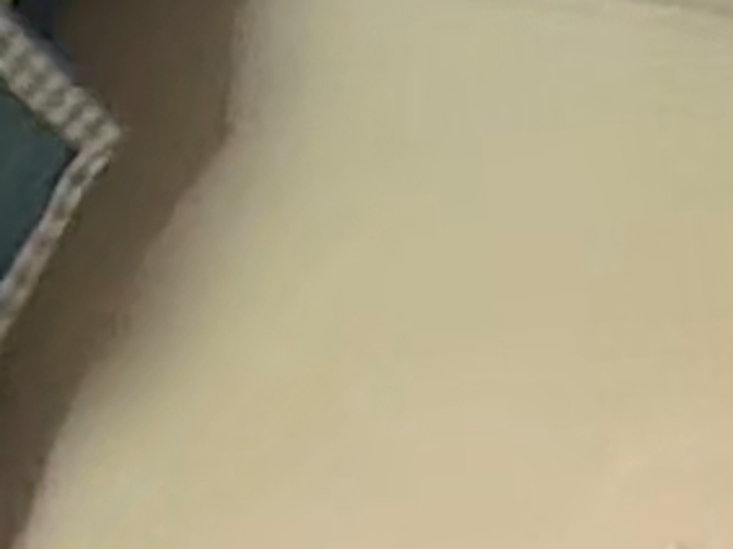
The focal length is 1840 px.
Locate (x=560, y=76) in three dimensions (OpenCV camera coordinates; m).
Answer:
(0.135, -0.137, 1.268)

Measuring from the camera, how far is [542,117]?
49.69 inches

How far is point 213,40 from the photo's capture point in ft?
4.514

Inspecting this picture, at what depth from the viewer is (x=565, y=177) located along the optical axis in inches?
50.23

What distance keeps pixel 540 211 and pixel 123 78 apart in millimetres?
327

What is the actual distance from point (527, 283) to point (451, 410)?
102mm

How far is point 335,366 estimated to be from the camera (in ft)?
4.150

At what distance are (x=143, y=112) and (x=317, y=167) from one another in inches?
6.58

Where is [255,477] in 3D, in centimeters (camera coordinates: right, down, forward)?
(-7.5, 13.8, 126.1)

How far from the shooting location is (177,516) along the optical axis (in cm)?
125.2

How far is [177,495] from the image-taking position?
49.41 inches

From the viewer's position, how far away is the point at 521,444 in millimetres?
1270

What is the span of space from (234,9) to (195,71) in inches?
2.14

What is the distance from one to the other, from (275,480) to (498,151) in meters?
0.271

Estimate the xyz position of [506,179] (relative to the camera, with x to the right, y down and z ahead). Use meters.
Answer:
(0.096, -0.065, 1.265)

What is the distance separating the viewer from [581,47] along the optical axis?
1270 millimetres

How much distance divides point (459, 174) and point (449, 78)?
0.066 metres

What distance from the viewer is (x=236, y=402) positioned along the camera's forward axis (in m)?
1.266
